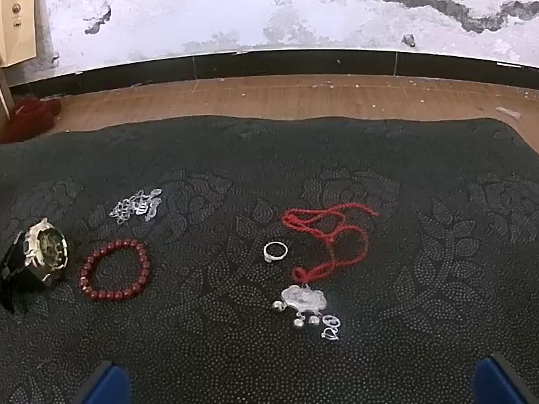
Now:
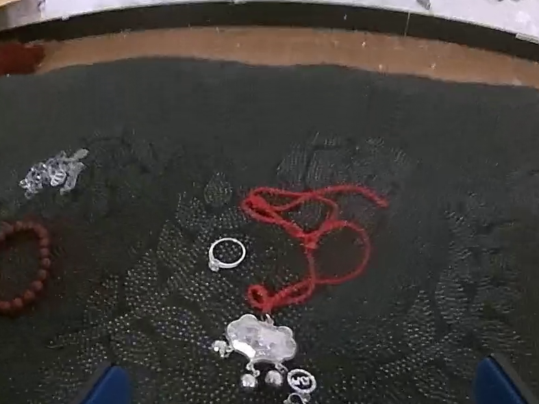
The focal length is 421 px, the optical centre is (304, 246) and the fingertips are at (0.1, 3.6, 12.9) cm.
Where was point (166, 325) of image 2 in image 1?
[239, 297]
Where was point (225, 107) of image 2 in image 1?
[259, 154]
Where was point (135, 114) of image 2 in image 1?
[190, 161]
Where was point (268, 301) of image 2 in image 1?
[305, 276]
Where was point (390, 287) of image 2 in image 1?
[383, 265]
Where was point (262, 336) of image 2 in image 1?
[304, 296]
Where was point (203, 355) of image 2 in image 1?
[266, 313]
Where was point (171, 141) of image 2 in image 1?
[223, 180]
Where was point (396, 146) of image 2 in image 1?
[383, 175]
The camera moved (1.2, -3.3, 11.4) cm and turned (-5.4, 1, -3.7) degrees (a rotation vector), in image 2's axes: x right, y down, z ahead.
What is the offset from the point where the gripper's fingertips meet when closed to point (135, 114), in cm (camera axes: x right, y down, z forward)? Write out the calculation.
Match in image 1: (190, 161)
Lens distortion: too large to triangulate
Depth: about 29.4 cm
Right of the camera: about -12.9 cm
Down from the camera: about -10.2 cm
From the fingertips = (right, down, depth) - fingertips = (-12.9, -10.2, 29.4) - (0.1, 3.6, 12.9) = (-13.0, -13.8, 16.5) cm
Between the fingers? no
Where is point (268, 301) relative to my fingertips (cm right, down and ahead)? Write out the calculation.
Match in image 1: (305, 276)
Lens distortion: small
Without the rotation = (305, 276) rotated by (5.4, -1, 3.7) degrees = (297, 236)
Parallax in y = 236 - 301 = -65 px
Pixels from centre = 236 - 246 = -10 px
Depth = (focal length * move down - pixels from centre * move ahead) / parallax = (421 * (-3.3) - (-10) * 11.4) / (-65) = (-1389.3 - (-114)) / (-65) = -1275.3 / (-65) = 19.6 cm
Right of the camera = (x - centre x) * depth / focal length = (268 - 304) * 19.6 / 421 = -1.7 cm
Down from the camera = (y - centre y) * depth / focal length = (301 - 246) * 19.6 / 421 = 2.6 cm
From the fingertips = (right, down, depth) - fingertips = (-1.7, 2.6, 19.6) - (0.1, 3.6, 12.9) = (-1.8, -1.0, 6.7) cm
Between the fingers? no
